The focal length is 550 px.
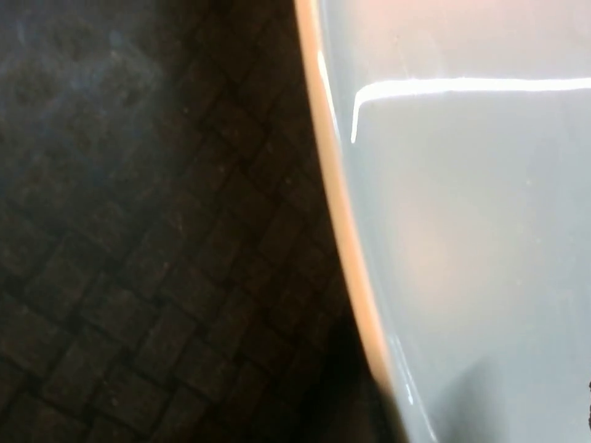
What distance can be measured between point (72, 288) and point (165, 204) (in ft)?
0.078

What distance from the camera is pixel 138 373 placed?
0.338 ft

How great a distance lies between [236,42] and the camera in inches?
4.81

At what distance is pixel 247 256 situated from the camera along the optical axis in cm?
12.1

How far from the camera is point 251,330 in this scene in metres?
0.121

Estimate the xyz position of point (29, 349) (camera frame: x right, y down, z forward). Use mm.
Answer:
(-44, 21, 90)

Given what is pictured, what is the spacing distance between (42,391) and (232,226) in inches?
1.88

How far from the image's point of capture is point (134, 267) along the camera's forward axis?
0.104 metres

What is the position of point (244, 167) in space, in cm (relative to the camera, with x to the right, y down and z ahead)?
(-1.1, -1.2, 12.2)

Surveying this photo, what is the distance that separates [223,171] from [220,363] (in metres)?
0.040

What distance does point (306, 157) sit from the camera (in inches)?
5.29

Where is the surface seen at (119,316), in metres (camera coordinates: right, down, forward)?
(-0.032, 0.017, 0.101)

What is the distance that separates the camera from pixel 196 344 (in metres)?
0.112

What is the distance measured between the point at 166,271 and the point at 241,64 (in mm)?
49

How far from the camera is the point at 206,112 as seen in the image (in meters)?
0.116

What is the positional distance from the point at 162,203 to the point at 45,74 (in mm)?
30

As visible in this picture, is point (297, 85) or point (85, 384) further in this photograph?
point (297, 85)

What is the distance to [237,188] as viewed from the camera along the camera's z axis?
0.120 m
